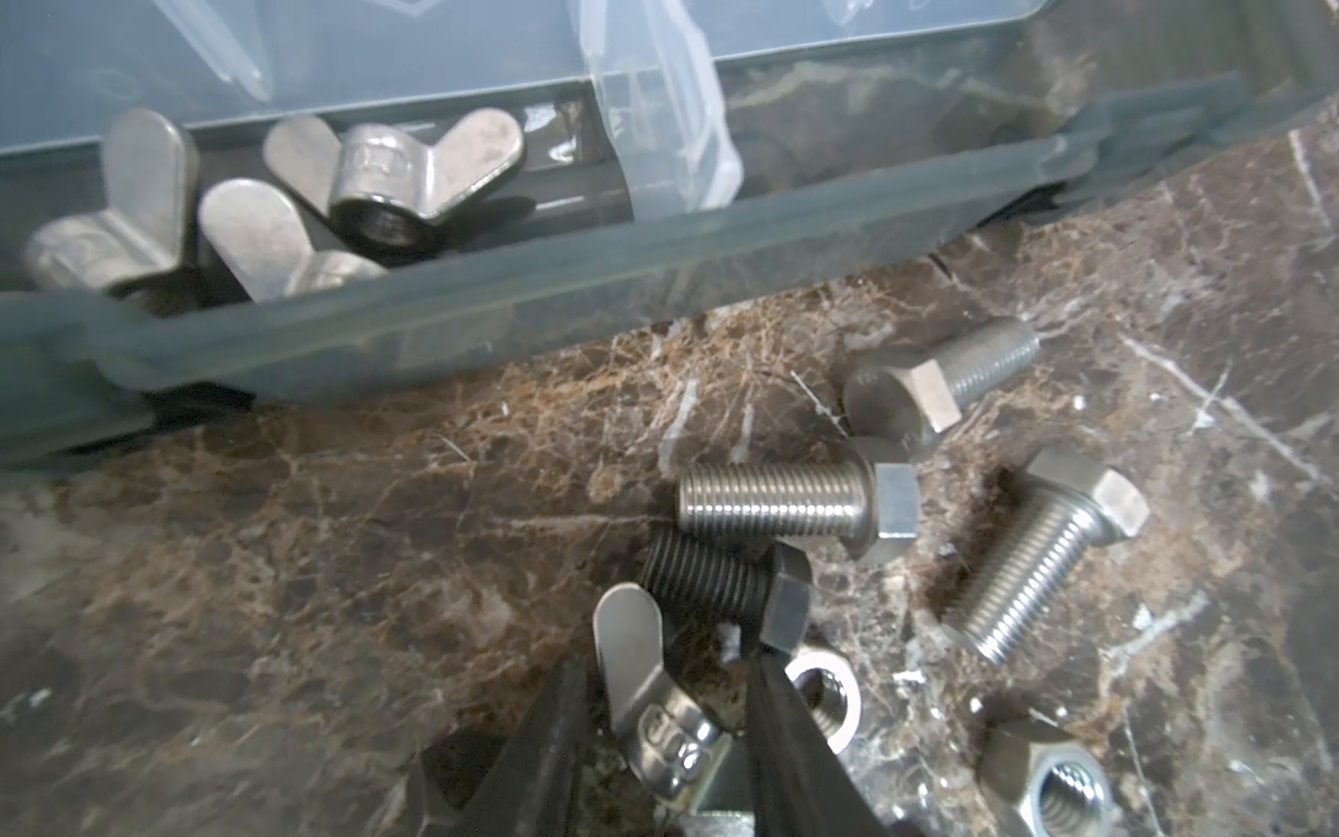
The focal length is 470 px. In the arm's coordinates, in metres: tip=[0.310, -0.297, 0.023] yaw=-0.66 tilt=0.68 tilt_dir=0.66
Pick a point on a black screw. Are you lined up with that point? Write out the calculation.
Black screw: at (716, 587)
Going straight down, the gripper lands at: (664, 682)
Error right in the image ≈ 0.010 m
Error up in the image ≈ 0.018 m
Image right, in the arm's axes = (cos(yaw), sin(yaw)) = (cos(-0.66), sin(-0.66)) = (0.790, -0.613)
Image up, in the arm's axes = (-sin(yaw), cos(yaw)) = (0.613, 0.790)
Move = error right * image right + error up * image up = 0.010 * (0.790, -0.613) + 0.018 * (0.613, 0.790) = (0.019, 0.008) m
Target = tip + move = (0.310, -0.297) + (0.019, 0.008) = (0.329, -0.289) m
Distance to move = sqrt(0.019^2 + 0.008^2) = 0.021 m
Lined up (within 0.02 m)? 0.021 >= 0.02, so no
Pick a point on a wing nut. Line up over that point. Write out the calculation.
Wing nut: at (653, 716)
Going straight down, the gripper lands at: (664, 682)
Error right in the image ≈ -0.002 m
Error up in the image ≈ -0.005 m
Image right, in the arm's axes = (cos(yaw), sin(yaw)) = (cos(-0.66), sin(-0.66)) = (0.790, -0.613)
Image up, in the arm's axes = (-sin(yaw), cos(yaw)) = (0.613, 0.790)
Move = error right * image right + error up * image up = -0.002 * (0.790, -0.613) + (-0.005) * (0.613, 0.790) = (-0.005, -0.003) m
Target = tip + move = (0.310, -0.297) + (-0.005, -0.003) = (0.305, -0.300) m
Distance to move = sqrt((-0.005)^2 + (-0.003)^2) = 0.006 m
Lined up before the move (within 0.02 m)? 0.006 < 0.02, so yes
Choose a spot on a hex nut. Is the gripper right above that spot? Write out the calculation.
Hex nut: at (824, 695)
Going straight down, the gripper lands at: (664, 682)
Error right in the image ≈ 0.039 m
Error up in the image ≈ -0.008 m
Image right, in the arm's axes = (cos(yaw), sin(yaw)) = (cos(-0.66), sin(-0.66)) = (0.790, -0.613)
Image up, in the arm's axes = (-sin(yaw), cos(yaw)) = (0.613, 0.790)
Move = error right * image right + error up * image up = 0.039 * (0.790, -0.613) + (-0.008) * (0.613, 0.790) = (0.026, -0.030) m
Target = tip + move = (0.310, -0.297) + (0.026, -0.030) = (0.336, -0.327) m
Distance to move = sqrt(0.026^2 + (-0.030)^2) = 0.040 m
Lined up (within 0.02 m)? 0.040 >= 0.02, so no
